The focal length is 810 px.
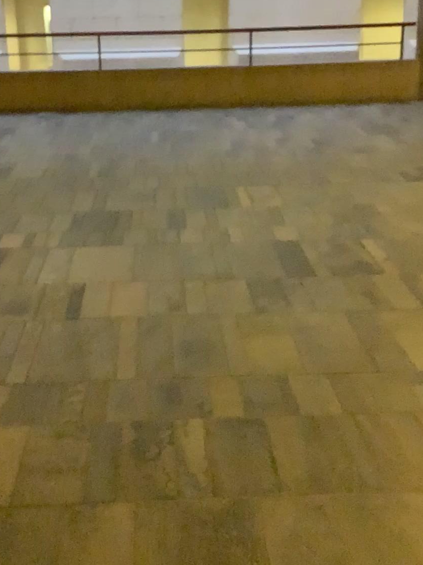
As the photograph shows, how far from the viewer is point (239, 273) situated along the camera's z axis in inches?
166

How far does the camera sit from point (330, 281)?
13.5 feet

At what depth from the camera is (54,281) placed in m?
4.12

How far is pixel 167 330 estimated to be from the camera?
11.9ft

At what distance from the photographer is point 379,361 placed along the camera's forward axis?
11.0 feet

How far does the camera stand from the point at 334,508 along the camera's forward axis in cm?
248

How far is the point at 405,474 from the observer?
263 cm

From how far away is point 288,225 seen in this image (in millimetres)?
4868

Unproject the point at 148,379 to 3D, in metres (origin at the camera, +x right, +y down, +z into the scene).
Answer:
(-0.25, 0.38, 3.21)

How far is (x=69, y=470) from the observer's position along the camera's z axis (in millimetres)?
2638

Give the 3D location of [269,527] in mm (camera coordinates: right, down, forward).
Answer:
(163, 690, 2396)

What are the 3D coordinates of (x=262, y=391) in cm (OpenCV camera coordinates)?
(19, 41, 313)
